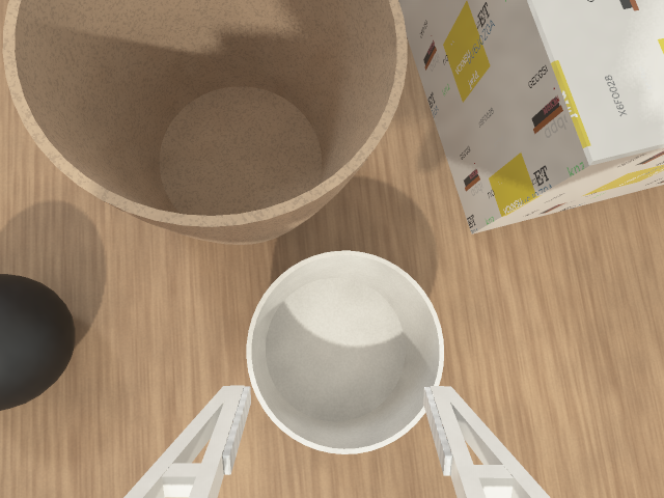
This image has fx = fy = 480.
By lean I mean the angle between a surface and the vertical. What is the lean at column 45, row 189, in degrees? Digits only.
90
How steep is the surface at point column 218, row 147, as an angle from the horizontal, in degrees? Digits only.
0
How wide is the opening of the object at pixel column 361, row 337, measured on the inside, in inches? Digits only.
2.3
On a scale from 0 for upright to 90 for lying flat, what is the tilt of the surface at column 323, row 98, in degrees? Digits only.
11
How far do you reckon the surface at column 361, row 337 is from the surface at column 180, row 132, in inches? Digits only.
4.1
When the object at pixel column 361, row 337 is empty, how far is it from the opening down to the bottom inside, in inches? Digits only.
1.2
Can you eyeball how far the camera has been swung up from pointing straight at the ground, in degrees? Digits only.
12
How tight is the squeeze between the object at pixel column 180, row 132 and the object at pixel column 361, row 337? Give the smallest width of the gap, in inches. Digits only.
0.4
